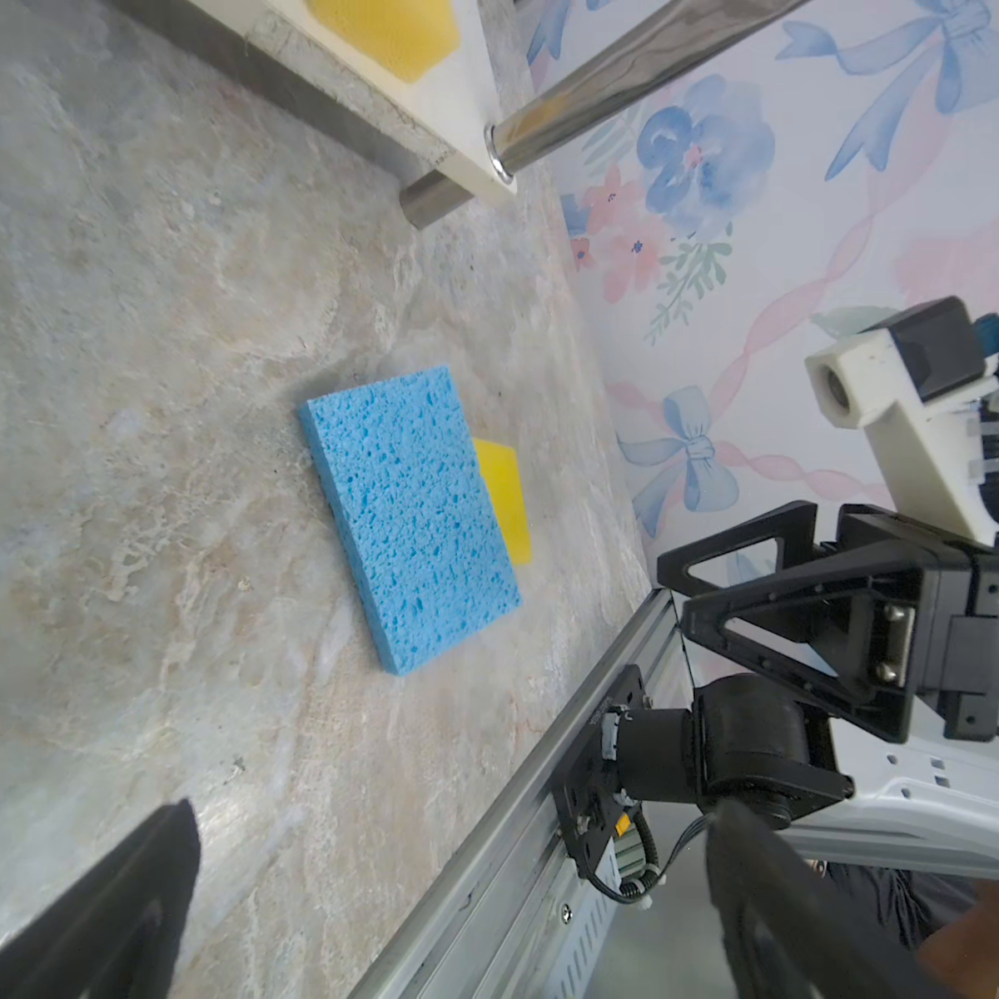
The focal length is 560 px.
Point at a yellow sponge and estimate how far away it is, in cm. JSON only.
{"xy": [499, 463], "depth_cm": 34.1}
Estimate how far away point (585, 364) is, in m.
0.602
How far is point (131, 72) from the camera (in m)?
0.212
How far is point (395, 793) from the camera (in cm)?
25.7
